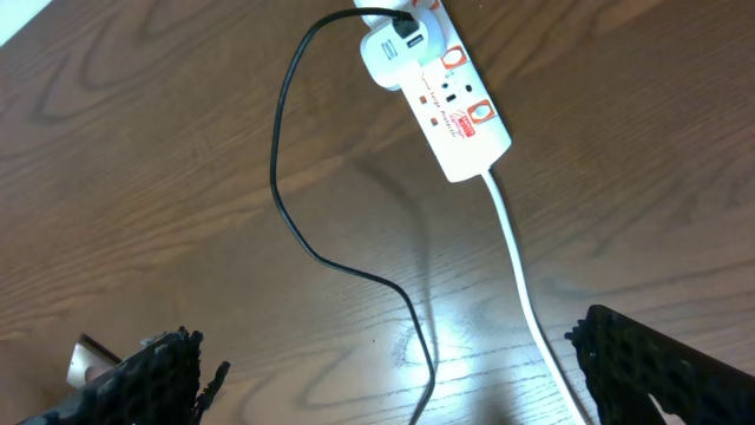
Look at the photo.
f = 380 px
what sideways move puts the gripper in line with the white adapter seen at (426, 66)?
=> 0.045 metres right
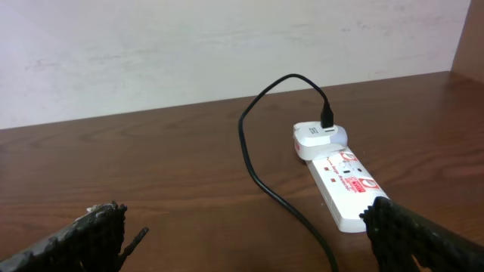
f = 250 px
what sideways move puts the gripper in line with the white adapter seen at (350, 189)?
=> 0.130 metres right
